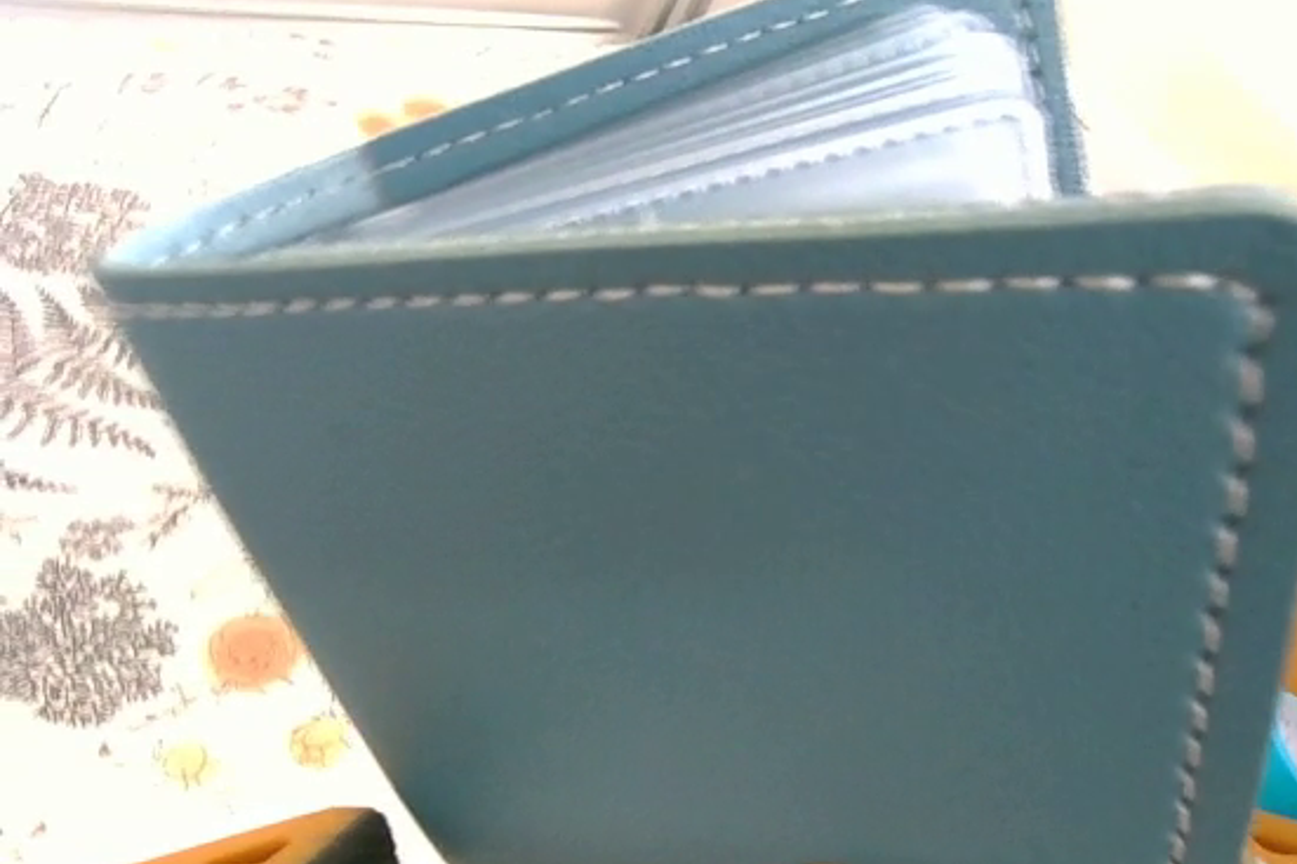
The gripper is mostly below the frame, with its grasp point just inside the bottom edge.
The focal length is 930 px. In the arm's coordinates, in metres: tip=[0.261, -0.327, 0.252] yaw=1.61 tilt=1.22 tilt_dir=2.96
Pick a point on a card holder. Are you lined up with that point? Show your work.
Card holder: pixel (754, 622)
Spot straight below the gripper: below the picture
Offset right in the picture ~ -0.022 m
Offset up in the picture ~ -0.002 m
Picture right, in the arm's axes = (cos(yaw), sin(yaw)) = (cos(1.61), sin(1.61)) = (-0.039, 0.999)
Picture up, in the arm's axes = (-sin(yaw), cos(yaw)) = (-0.999, -0.039)
Move = offset right * picture right + offset up * picture up = -0.022 * (-0.039, 0.999) + (-0.002) * (-0.999, -0.039) = (0.003, -0.022) m
New position = tip + move = (0.261, -0.327) + (0.003, -0.022) = (0.264, -0.349) m
Distance to move = sqrt(0.003**2 + (-0.022)**2) = 0.022 m
Lined up (within 0.02 m)? 0.022 >= 0.02, so no
